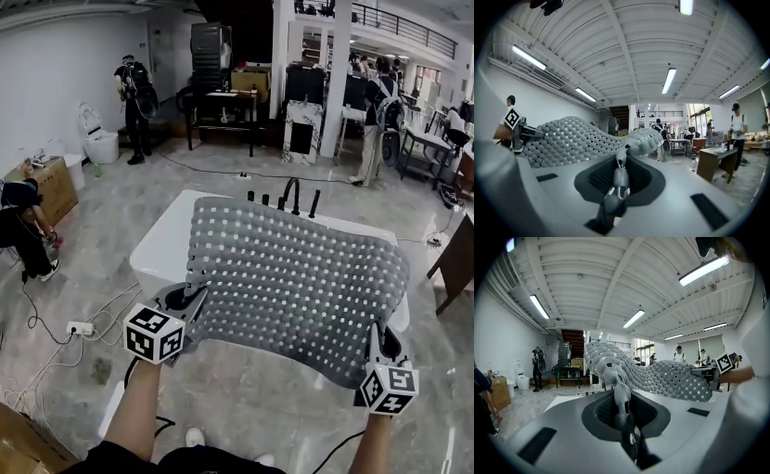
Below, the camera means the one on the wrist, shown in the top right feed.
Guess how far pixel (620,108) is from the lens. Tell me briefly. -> Approximately 4.22 m.
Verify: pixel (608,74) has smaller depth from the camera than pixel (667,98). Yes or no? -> Yes
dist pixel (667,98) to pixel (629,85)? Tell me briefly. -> Around 2.08 m, point to point.
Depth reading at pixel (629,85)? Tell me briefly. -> The depth is 2.46 m.
